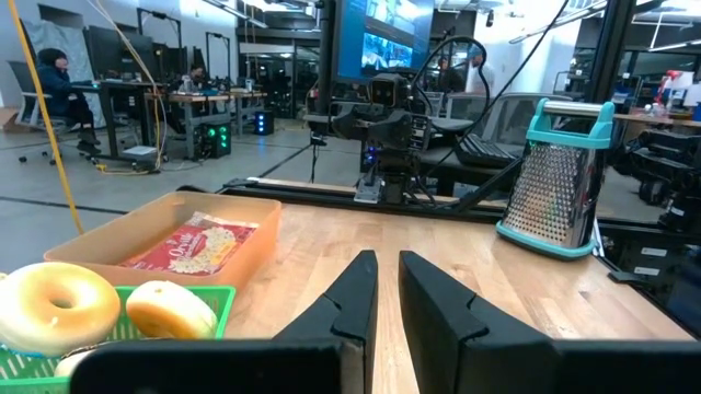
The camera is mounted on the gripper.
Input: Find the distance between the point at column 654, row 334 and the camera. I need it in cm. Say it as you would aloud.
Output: Forty-one centimetres.
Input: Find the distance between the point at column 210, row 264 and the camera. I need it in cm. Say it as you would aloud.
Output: Forty-three centimetres.
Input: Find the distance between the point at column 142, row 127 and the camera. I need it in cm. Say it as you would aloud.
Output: Four hundred five centimetres.
